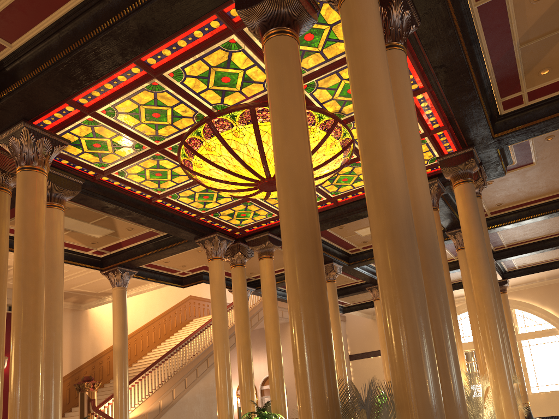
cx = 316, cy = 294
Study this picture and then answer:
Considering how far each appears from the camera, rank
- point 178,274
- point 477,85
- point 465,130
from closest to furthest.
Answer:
point 477,85
point 465,130
point 178,274

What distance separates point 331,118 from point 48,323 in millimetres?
5115

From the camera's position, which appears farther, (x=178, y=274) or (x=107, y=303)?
(x=107, y=303)

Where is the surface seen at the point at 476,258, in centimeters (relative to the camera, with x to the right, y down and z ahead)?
(268, -59, 799)

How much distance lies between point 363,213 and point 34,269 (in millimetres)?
6669

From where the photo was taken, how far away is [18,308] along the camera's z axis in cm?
579

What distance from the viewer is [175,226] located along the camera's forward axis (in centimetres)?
1007

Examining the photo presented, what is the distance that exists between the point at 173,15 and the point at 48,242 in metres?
4.06

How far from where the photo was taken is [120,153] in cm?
760

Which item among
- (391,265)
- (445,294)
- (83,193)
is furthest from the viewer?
(83,193)

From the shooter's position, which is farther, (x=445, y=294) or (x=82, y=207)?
(x=82, y=207)

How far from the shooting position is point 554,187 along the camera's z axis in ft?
37.0

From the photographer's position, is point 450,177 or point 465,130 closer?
point 465,130

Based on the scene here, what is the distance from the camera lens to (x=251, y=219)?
1087 cm

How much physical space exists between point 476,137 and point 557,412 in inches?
719

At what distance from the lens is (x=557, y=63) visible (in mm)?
6748

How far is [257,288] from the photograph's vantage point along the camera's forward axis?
1616 centimetres

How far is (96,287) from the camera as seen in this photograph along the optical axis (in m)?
15.1

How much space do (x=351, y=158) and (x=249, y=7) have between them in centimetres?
437

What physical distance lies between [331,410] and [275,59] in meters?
3.23

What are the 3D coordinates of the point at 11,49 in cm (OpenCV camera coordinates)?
(-346, -273, 531)

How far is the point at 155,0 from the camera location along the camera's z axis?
15.1ft

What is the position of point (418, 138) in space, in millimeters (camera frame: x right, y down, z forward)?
(982, -1526, 4664)
